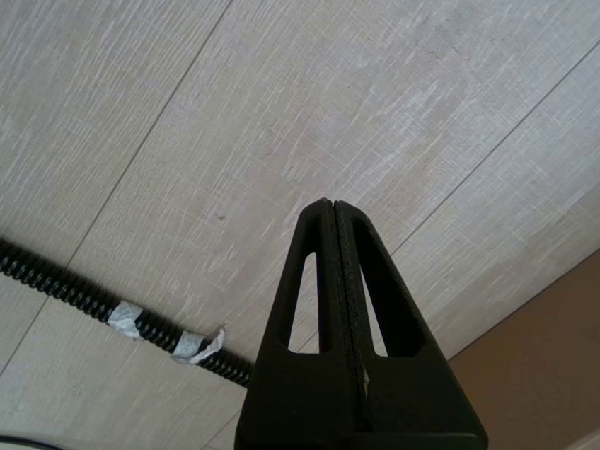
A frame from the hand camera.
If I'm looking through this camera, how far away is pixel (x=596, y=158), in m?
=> 0.347 m
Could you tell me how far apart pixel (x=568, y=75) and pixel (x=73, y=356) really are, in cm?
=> 44.3 cm
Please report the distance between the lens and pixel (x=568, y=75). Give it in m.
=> 0.313 m
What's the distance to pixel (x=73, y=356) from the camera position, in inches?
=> 15.4 in
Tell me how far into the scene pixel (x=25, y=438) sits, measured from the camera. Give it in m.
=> 0.438 m
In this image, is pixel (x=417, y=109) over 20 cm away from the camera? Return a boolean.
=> true
